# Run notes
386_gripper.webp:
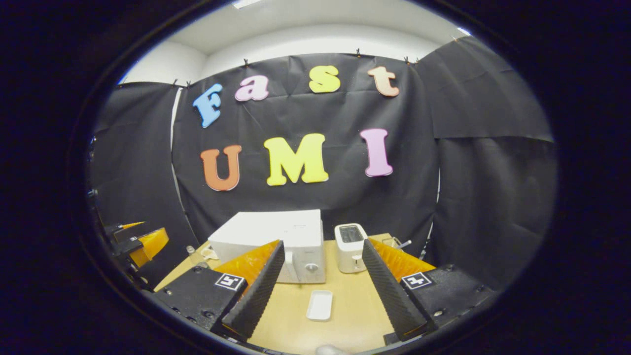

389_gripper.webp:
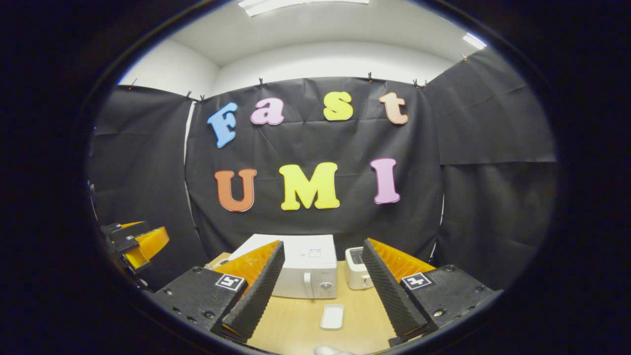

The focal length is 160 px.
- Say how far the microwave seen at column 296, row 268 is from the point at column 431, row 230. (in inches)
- ~39.0 inches
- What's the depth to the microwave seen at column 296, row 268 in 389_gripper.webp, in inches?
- ~18.0 inches
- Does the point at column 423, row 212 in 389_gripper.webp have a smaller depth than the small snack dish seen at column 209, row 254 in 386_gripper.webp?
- no
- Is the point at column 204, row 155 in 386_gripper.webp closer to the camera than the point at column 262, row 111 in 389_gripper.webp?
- yes
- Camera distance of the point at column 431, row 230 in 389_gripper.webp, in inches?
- ~34.3 inches
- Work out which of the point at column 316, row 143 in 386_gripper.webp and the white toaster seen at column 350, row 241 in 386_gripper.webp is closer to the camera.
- the white toaster seen at column 350, row 241 in 386_gripper.webp
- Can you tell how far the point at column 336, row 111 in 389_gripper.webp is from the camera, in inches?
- ~36.1 inches
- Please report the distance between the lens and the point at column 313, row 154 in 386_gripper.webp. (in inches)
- ~35.2 inches
